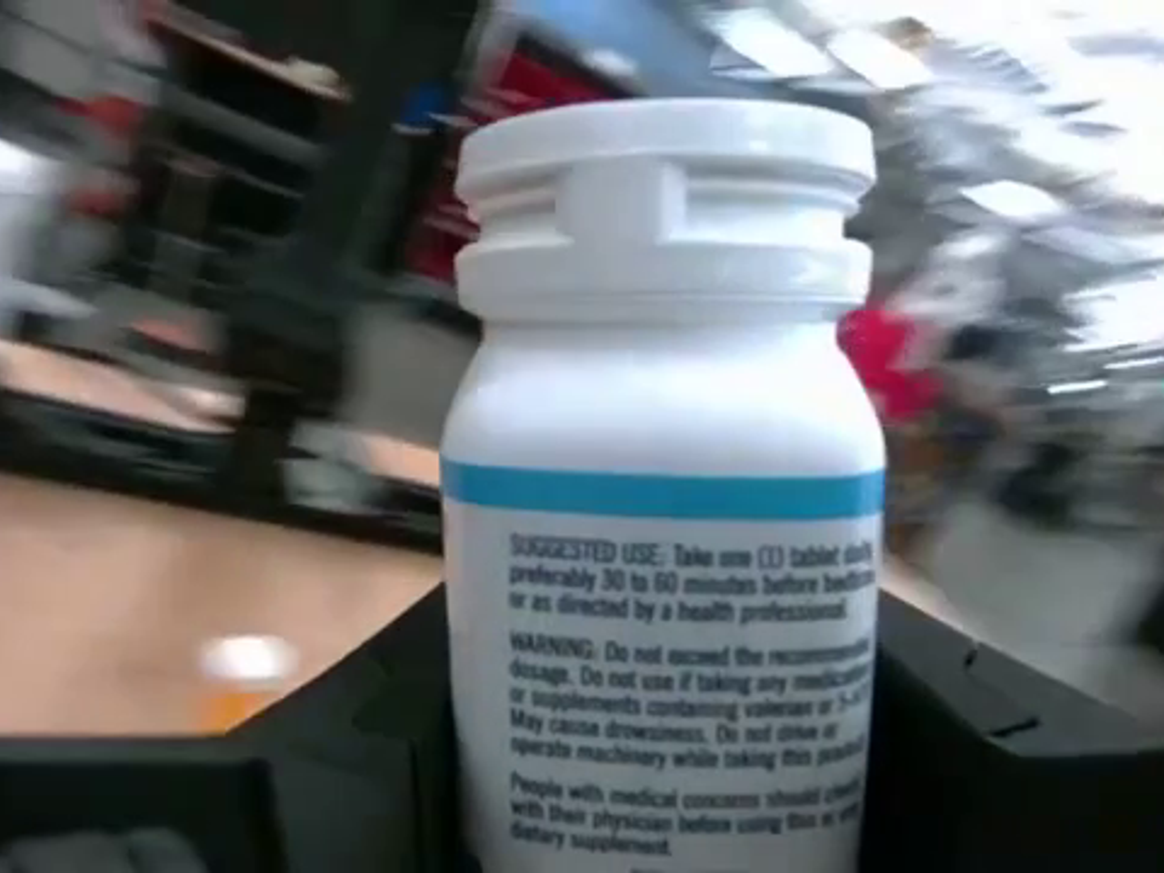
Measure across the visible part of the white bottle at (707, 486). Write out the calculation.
True size ≈ 3.7 cm
Edge pixels: (442, 486), (883, 486)
Apparent size = 883 - 442 = 441 px
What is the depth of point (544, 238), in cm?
6.3
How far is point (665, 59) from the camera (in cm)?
418.7
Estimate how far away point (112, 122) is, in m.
2.36
